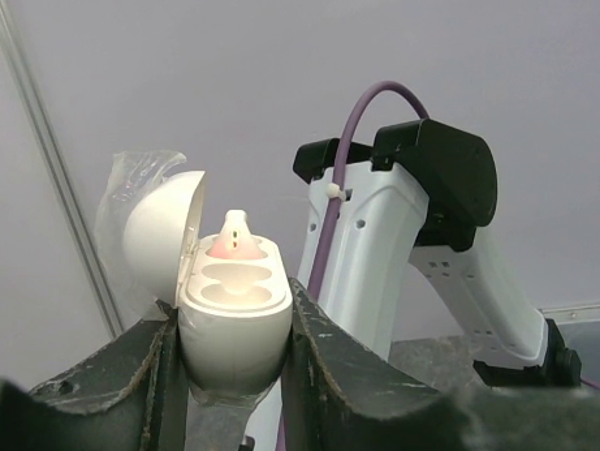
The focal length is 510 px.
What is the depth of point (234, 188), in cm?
91.8
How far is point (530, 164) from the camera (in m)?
0.74
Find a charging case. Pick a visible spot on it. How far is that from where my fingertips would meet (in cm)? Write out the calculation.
Where the fingertips would meet: pixel (237, 291), depth ≈ 14.9 cm
Charging case: pixel (233, 304), depth ≈ 10.8 cm
Ahead = object depth − fingertip depth = 10.8 − 14.9 = -4.1 cm
Right of the fingertips ≈ 0.0 cm
Down from the fingertips ≈ -0.2 cm
Total distance = √(ahead² + right² + down²) = √((-4.1)² + 0.0² + (-0.2)²) = 4.1 cm
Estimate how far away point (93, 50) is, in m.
0.92
